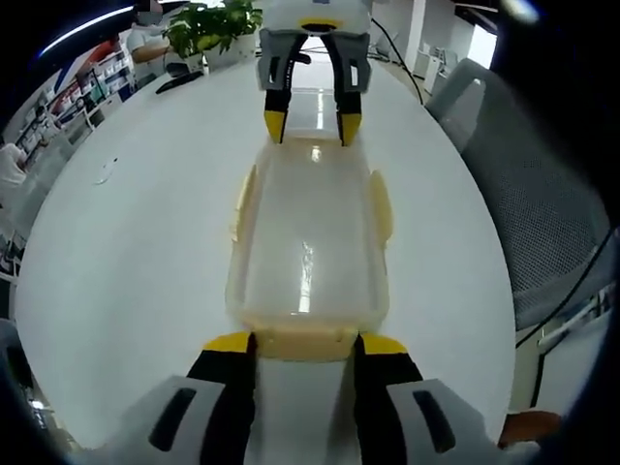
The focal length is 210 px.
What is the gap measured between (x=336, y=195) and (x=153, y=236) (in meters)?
0.178

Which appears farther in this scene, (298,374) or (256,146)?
(256,146)

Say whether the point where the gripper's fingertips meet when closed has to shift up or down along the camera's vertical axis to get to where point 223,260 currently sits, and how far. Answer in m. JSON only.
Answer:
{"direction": "up", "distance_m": 0.035}

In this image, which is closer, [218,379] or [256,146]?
[218,379]

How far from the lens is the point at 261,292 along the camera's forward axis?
0.136 meters

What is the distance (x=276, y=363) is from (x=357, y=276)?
0.082 meters

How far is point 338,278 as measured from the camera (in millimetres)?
141

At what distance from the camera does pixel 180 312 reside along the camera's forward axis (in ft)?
0.416

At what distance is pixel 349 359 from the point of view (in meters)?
0.115

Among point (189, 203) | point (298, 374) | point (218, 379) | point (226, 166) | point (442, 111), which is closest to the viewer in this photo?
point (218, 379)

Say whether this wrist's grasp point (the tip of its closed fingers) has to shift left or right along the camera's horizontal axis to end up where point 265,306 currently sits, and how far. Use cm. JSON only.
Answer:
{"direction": "left", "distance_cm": 2.5}

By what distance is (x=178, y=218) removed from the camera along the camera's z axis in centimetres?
16.6

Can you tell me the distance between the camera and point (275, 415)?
9.6 centimetres

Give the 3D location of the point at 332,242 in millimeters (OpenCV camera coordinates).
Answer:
(20, 2, 154)

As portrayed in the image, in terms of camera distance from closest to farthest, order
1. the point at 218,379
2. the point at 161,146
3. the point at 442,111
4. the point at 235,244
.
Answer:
1. the point at 218,379
2. the point at 235,244
3. the point at 161,146
4. the point at 442,111

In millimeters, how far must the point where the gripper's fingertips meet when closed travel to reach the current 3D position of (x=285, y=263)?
42

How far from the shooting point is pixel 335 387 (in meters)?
0.107

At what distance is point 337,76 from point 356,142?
0.303 feet

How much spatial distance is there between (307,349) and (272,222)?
99mm

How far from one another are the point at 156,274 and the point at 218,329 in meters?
0.077

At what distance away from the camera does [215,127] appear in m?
0.243

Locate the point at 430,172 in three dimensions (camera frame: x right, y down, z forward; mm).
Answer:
(147, -80, 202)

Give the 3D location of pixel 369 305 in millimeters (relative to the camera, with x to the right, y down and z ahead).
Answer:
(44, 46, 132)

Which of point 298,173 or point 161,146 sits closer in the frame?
point 298,173

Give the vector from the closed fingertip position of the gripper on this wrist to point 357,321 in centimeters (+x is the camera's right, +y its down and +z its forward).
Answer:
(3.7, 0.4, 0.3)

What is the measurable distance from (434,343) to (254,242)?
160 millimetres

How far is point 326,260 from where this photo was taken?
0.148 meters
